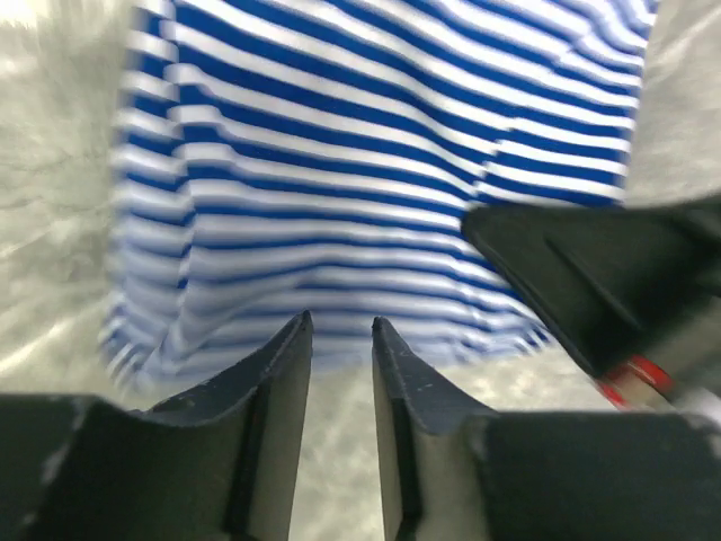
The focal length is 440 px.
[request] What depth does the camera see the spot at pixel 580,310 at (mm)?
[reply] 170 millimeters or so.
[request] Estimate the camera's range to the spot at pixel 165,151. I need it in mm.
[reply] Roughly 139 millimeters from the viewpoint.
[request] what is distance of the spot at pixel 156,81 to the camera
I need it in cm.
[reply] The camera is 13.1 centimeters from the spot at pixel 156,81.
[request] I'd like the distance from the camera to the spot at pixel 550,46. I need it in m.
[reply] Depth: 0.205 meters.
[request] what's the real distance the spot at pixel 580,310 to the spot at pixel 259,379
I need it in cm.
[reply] That's roughly 13.3 centimeters.
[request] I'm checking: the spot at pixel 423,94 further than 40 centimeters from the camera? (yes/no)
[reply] no
